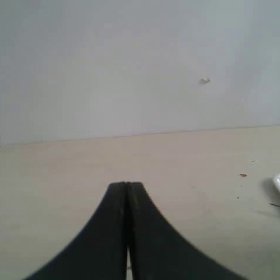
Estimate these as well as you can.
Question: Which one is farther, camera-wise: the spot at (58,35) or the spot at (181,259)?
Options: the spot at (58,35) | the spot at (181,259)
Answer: the spot at (58,35)

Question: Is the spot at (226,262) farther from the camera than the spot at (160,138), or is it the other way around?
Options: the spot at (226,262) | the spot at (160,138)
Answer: the spot at (160,138)

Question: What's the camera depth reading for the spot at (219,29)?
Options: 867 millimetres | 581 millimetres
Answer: 581 millimetres

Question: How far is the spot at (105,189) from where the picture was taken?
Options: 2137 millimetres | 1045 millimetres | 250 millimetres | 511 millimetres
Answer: 511 millimetres

